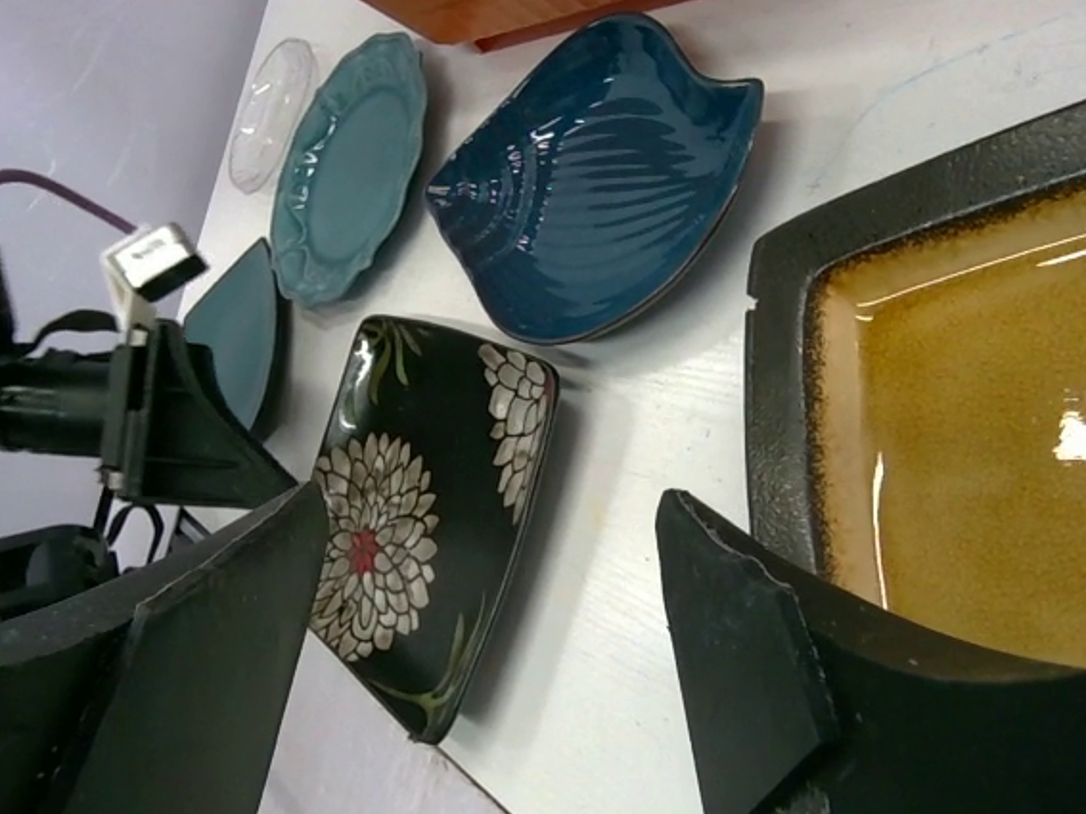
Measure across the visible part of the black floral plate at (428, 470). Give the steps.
Physical size ~ 19.2 cm
Edges: (362, 680), (470, 336)
Apparent size = sqrt((470 - 362)**2 + (680 - 336)**2) = 361 px
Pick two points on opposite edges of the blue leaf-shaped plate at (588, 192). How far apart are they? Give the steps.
Physical size ~ 14.5 cm
Edges: (483, 301), (701, 75)
Apparent size = sqrt((701 - 483)**2 + (301 - 75)**2) = 314 px
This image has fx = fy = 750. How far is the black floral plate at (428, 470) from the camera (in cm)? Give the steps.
Depth = focal length * physical size / apparent size = 750 * 19.2 / 361 = 39.9 cm
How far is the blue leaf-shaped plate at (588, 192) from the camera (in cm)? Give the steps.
Depth = focal length * physical size / apparent size = 750 * 14.5 / 314 = 34.6 cm
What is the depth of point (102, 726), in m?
0.067
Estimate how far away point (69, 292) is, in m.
0.778
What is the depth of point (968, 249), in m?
0.237
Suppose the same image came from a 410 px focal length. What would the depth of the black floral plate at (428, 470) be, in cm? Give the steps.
Depth = focal length * physical size / apparent size = 410 * 19.2 / 361 = 21.8 cm
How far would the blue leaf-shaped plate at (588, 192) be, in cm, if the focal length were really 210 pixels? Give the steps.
Depth = focal length * physical size / apparent size = 210 * 14.5 / 314 = 9.7 cm
